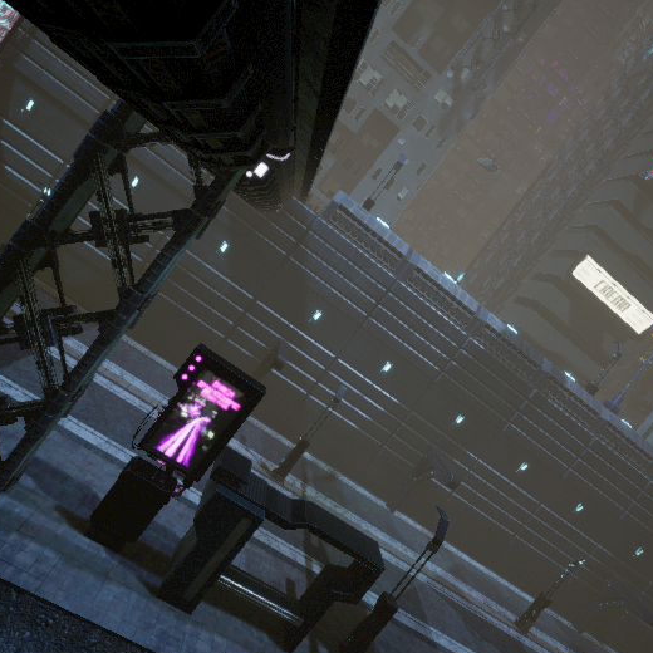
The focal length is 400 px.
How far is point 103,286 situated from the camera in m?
22.8

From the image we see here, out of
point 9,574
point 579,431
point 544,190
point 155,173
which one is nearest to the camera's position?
point 9,574

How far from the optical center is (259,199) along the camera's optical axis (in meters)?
15.1

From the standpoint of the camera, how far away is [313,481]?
23067mm

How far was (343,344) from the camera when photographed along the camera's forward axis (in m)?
24.7

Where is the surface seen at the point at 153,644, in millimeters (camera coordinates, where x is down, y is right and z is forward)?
(7739, -4184, 10635)

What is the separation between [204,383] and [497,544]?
88.2ft

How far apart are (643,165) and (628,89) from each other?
1603 cm

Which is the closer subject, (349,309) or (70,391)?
(70,391)

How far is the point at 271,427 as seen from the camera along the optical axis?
83.7 ft

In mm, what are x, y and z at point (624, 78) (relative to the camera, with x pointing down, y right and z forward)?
(-28938, 34790, 43192)

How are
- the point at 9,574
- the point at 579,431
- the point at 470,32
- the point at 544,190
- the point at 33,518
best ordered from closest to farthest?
the point at 9,574 < the point at 33,518 < the point at 579,431 < the point at 470,32 < the point at 544,190

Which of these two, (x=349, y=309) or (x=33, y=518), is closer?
(x=33, y=518)

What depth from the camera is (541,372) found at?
26437mm

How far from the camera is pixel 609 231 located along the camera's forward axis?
1431 inches

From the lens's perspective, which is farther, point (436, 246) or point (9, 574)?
point (436, 246)

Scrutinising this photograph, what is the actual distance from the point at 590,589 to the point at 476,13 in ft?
168

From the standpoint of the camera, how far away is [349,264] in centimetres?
2343

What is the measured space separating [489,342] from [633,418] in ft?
118

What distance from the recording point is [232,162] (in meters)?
8.11

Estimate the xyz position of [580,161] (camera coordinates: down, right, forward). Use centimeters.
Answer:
(-1807, 2779, 4130)

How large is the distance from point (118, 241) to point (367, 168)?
34274 mm

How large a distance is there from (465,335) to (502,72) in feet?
89.5
